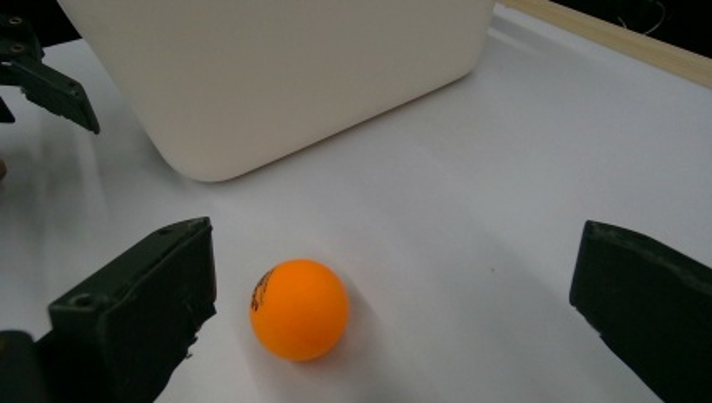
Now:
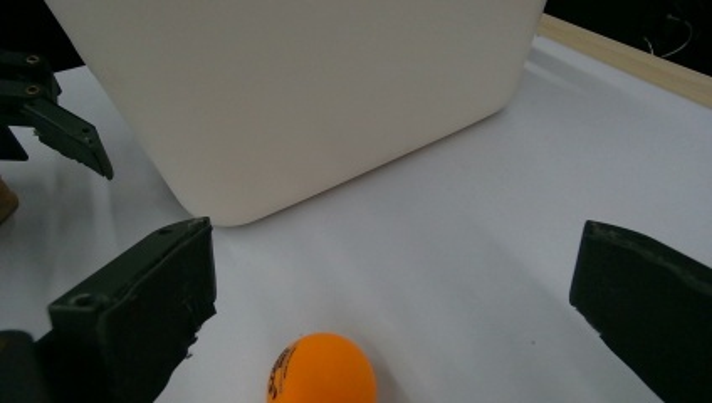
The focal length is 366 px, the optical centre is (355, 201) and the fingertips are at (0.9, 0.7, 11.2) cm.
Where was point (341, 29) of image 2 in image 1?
out of view
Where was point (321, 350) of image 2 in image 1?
[300, 273]
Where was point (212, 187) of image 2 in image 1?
[196, 141]
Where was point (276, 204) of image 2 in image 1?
[257, 160]
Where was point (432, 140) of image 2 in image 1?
[403, 101]
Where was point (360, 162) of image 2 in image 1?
[334, 120]
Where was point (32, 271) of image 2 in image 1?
[24, 230]
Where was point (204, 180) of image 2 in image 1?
[188, 134]
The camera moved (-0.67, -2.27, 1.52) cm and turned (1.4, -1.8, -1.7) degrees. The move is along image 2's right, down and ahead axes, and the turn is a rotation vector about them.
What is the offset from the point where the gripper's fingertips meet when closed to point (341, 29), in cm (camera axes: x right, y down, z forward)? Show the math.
Same point in image 1: out of view, so can't triangulate
Estimated depth ≈ 15.3 cm
Right of the camera = (x - centre x) * depth / focal length = (341 - 355) * 15.3 / 366 = -0.6 cm
Down from the camera = (y - centre y) * depth / focal length = (29 - 201) * 15.3 / 366 = -7.2 cm
Offset = (right, down, depth) - fingertips = (-0.6, -7.2, 15.3) - (0.9, 0.7, 11.2) = (-1.5, -7.9, 4.1) cm
Between the fingers? no
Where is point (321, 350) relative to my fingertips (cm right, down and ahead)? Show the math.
Same point in image 1: (300, 273)
Lens distortion: small
Without the rotation = (300, 273) rotated by (-1.4, 1.8, 1.7) degrees = (309, 281)
Shift in y = 281 - 350 = -69 px
Pixels from centre = 281 - 201 = 80 px
Depth = (focal length * move down - pixels from centre * move ahead) / shift = (366 * (-2.27) - 80 * 1.52) / (-69) = (-830.82 - 121.6) / (-69) = -952.42 / (-69) = 13.8 cm
Right of the camera = (x - centre x) * depth / focal length = (321 - 355) * 13.8 / 366 = -1.3 cm
Down from the camera = (y - centre y) * depth / focal length = (350 - 201) * 13.8 / 366 = 5.6 cm
Offset = (right, down, depth) - fingertips = (-1.3, 5.6, 13.8) - (0.9, 0.7, 11.2) = (-2.2, 4.9, 2.6) cm
Between the fingers? no
